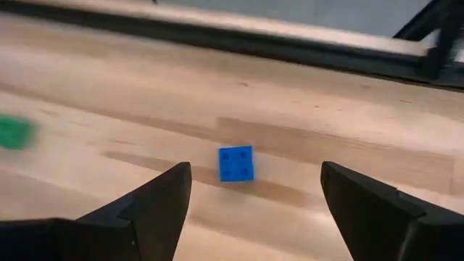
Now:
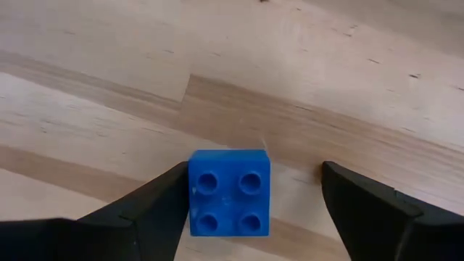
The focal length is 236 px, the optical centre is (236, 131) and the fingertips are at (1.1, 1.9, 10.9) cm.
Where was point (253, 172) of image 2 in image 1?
[244, 151]
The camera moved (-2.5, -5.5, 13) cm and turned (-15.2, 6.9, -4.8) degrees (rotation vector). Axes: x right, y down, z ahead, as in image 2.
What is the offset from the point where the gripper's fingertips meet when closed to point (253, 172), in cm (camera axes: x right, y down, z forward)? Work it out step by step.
Same point in image 1: (244, 151)
Lens distortion: small
Corrected for the turn = (244, 151) rotated by (15.2, -6.9, 4.8) degrees = (216, 87)
Shift in y = 87 − 172 = -85 px
Pixels from centre = 87 − 131 = -44 px
Depth = (focal length × move down − pixels from centre × move ahead) ÷ shift = (236 × (-5.5) − (-44) × 13) ÷ (-85) = (-1298 − (-572)) ÷ (-85) = -726 ÷ (-85) = 8.5 cm
Right of the camera = (x − centre x) × depth ÷ focal length = (253 − 236) × 8.5 ÷ 236 = 0.6 cm
Down from the camera = (y − centre y) × depth ÷ focal length = (172 − 131) × 8.5 ÷ 236 = 1.5 cm
From the fingertips = (right, down, depth) − fingertips = (0.6, 1.5, 8.5) − (1.1, 1.9, 10.9) = (-0.5, -0.4, -2.4) cm
Between the fingers? maybe
